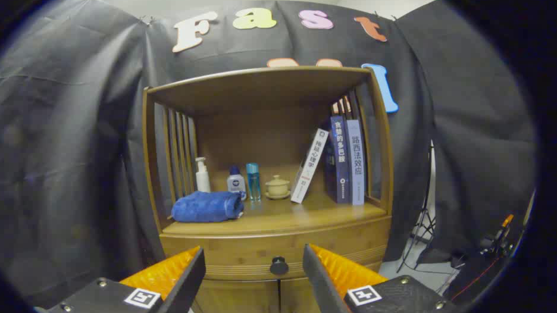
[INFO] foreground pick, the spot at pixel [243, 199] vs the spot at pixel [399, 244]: the spot at pixel [243, 199]
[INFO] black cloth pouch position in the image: can't see any black cloth pouch
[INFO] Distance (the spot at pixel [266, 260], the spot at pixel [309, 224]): 0.125 m
